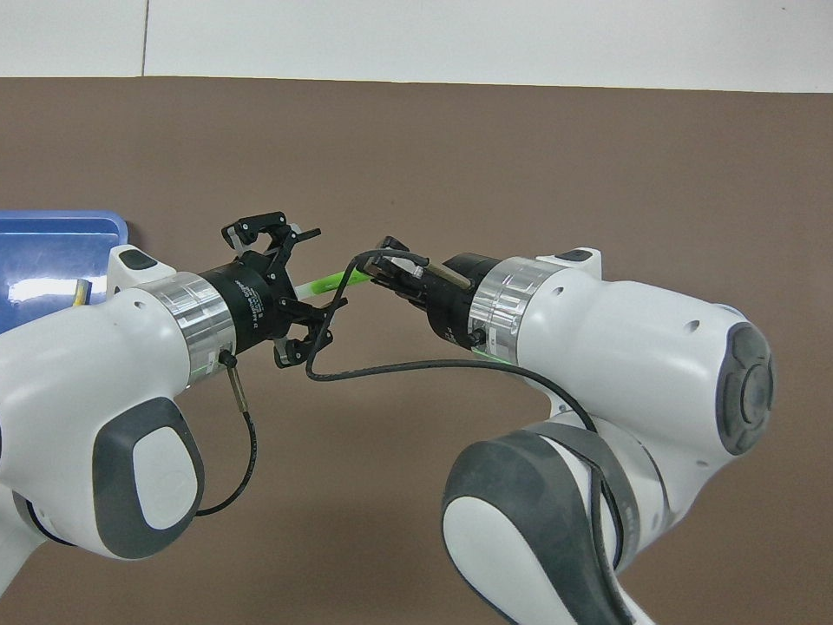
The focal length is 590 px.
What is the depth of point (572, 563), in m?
0.30
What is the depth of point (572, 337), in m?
0.36
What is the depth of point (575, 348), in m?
0.36
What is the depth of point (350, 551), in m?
0.83
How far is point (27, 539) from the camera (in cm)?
45.0
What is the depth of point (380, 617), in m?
0.82
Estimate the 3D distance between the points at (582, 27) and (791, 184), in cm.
40.9
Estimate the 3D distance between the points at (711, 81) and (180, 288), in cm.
89.8
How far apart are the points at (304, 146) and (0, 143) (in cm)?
47.0
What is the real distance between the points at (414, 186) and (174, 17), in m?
0.47
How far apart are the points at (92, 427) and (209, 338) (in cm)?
10.2
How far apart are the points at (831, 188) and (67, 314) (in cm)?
105.6
